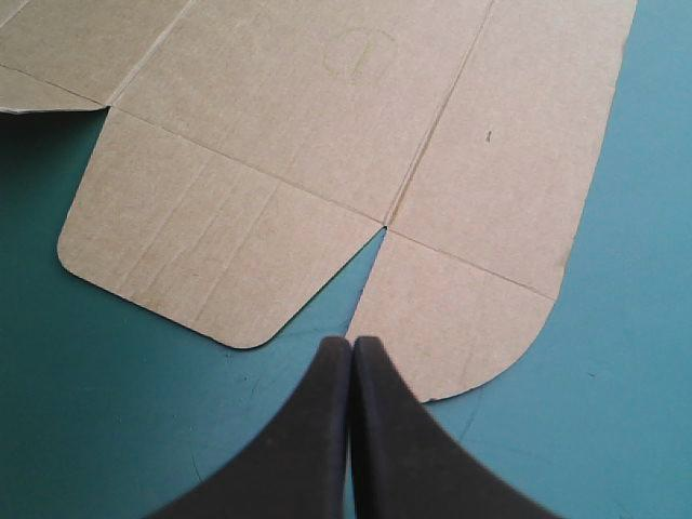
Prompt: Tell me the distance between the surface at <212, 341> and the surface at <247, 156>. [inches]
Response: approximately 3.9 in

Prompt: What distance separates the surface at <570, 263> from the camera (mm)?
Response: approximately 272 mm

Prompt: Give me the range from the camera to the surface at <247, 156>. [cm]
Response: approximately 28.6 cm

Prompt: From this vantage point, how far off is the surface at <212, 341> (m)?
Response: approximately 0.246 m

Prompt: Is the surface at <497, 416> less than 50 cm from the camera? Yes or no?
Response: yes

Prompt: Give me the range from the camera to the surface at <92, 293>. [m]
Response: approximately 0.250 m

